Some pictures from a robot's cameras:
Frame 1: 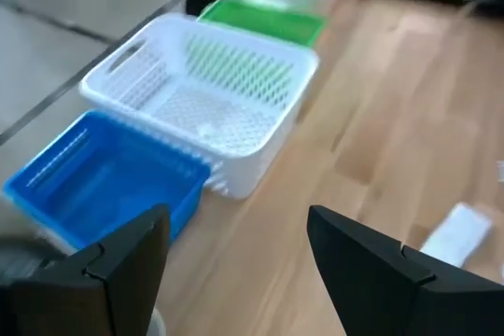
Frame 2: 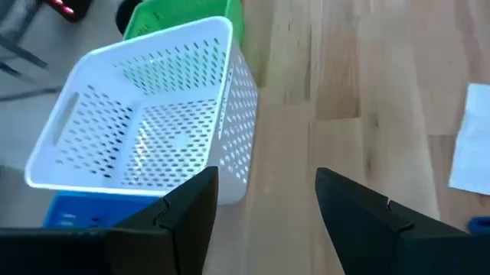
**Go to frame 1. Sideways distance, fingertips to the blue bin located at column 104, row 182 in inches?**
5in to the left

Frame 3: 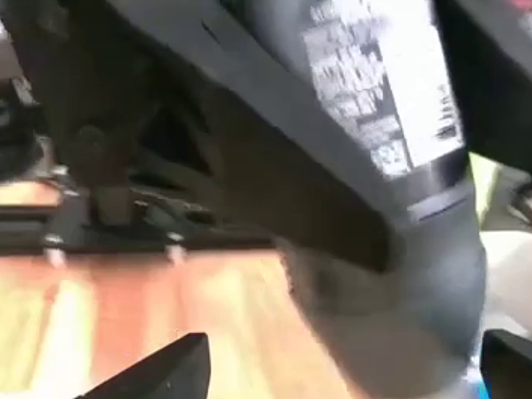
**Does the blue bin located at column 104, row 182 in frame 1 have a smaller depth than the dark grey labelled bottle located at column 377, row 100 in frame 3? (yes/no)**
no

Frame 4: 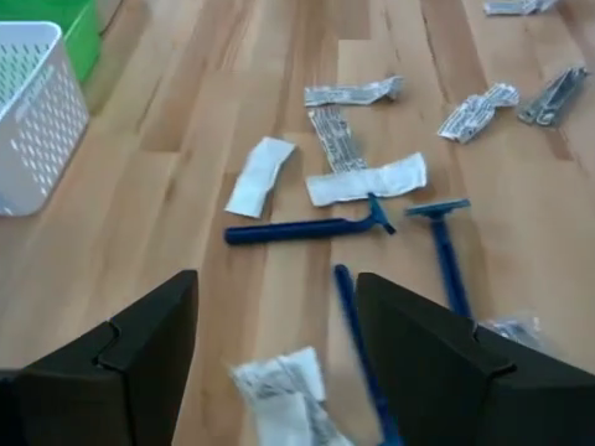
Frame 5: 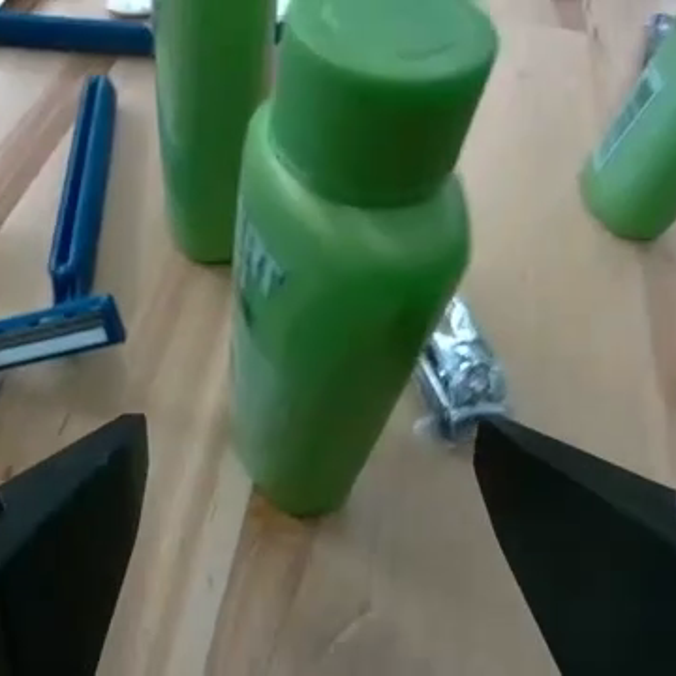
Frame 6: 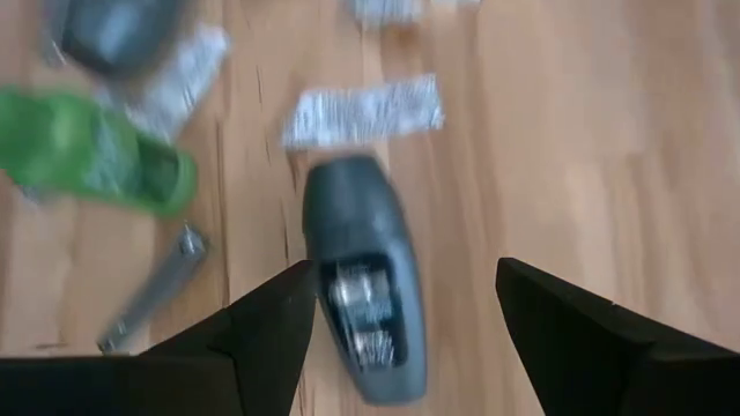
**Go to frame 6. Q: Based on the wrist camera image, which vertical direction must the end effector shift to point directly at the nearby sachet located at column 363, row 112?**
up

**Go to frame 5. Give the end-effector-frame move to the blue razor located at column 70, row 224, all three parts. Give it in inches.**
2in to the left, then 1in up, then 3in forward

